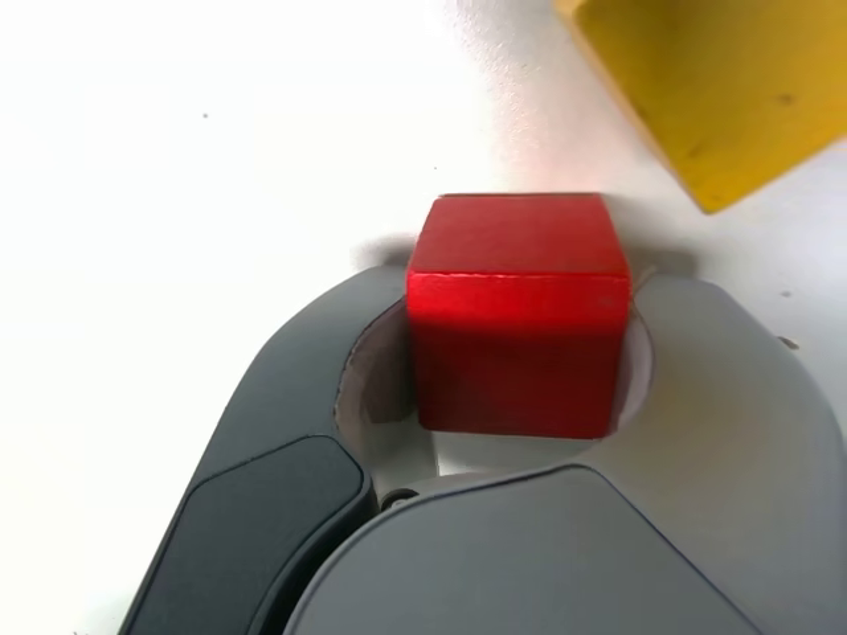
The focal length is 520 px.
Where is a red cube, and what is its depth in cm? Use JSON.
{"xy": [519, 281], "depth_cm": 9.1}
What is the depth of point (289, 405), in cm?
8.1
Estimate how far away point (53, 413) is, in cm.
19.7
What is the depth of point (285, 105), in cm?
12.2
